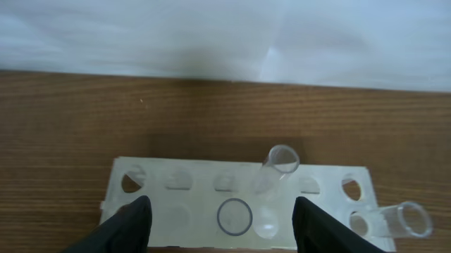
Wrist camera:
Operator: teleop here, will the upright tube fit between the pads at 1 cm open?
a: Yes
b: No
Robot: b
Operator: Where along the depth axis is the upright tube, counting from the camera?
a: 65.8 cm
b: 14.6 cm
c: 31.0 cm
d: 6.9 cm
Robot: b
